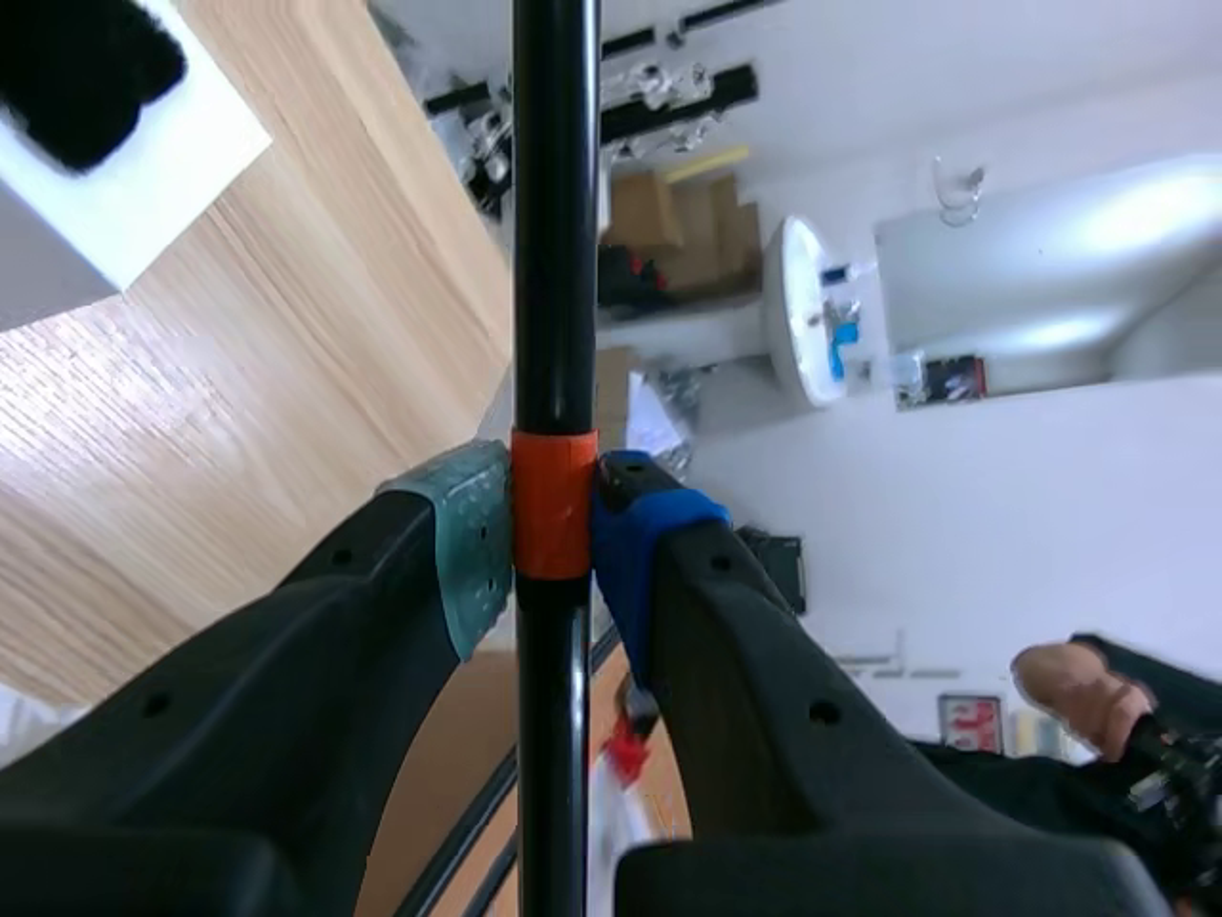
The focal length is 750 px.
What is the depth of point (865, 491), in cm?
224.4
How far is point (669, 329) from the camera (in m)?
2.293
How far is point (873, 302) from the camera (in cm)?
228.5
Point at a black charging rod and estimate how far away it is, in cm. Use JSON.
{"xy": [552, 230], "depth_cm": 9.7}
